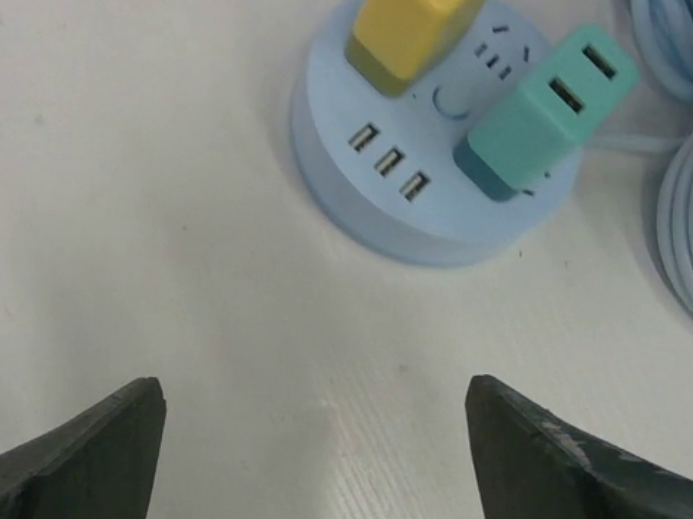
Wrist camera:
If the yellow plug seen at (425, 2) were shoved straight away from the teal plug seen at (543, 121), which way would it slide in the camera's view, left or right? left
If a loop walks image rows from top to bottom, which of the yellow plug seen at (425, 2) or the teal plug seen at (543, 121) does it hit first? the yellow plug
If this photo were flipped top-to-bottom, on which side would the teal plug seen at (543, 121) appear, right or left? right
